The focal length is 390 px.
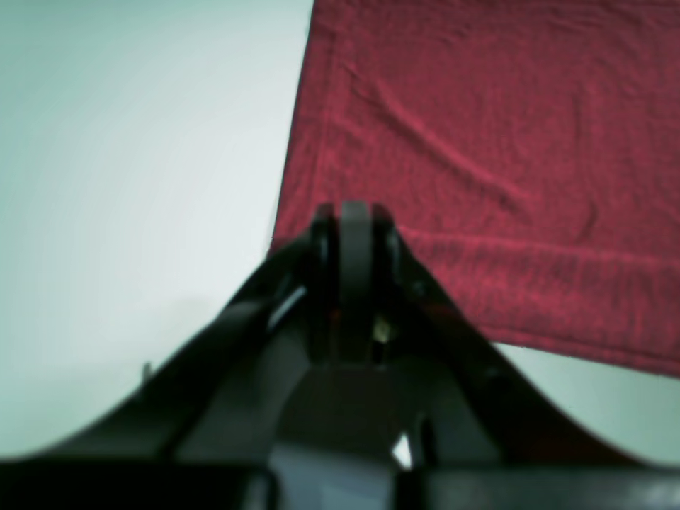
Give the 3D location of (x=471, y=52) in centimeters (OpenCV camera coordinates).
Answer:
(9.2, -14.1, 26.6)

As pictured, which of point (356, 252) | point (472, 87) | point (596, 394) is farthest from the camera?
point (472, 87)

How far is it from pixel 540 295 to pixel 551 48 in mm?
179

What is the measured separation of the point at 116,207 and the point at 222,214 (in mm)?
72

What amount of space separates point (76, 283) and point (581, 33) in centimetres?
37.0

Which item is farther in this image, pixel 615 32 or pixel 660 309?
pixel 615 32

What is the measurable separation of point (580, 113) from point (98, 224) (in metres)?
0.312

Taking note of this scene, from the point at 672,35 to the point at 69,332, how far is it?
0.433 meters

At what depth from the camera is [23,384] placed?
214 millimetres

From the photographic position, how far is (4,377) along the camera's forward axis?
0.217 m

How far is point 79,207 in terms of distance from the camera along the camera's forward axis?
25.3cm

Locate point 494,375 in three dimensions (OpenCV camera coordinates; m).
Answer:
(0.025, 0.019, 0.061)

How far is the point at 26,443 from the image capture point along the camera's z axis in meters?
0.202

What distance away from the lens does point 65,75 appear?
11.72 inches

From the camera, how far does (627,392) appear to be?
179 millimetres

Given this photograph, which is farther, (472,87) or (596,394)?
(472,87)

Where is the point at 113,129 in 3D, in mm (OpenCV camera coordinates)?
(-158, -88, 273)

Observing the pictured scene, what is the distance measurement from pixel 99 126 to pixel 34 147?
1.89 inches

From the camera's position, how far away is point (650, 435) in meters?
0.172

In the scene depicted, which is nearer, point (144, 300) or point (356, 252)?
point (356, 252)

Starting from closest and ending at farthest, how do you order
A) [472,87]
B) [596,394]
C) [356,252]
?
[356,252] < [596,394] < [472,87]

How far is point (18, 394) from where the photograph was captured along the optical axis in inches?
8.36

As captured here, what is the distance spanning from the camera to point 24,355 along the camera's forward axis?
221mm
